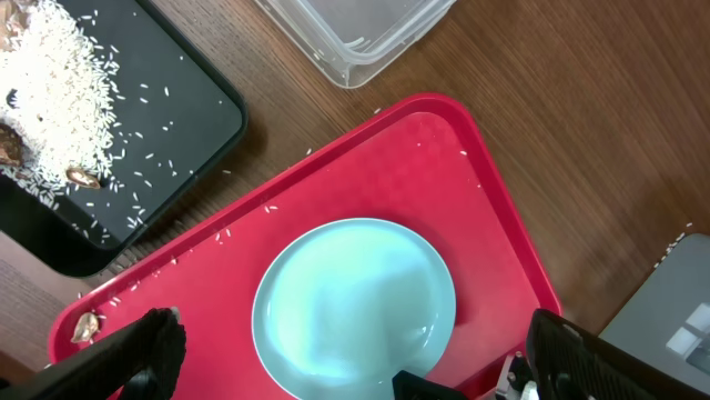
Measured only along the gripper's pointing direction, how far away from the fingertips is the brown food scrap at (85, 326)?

15.5 cm.

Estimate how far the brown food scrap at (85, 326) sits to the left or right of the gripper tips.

23.1 cm to the left.

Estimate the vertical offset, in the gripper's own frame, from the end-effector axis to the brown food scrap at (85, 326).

15.8 cm down.

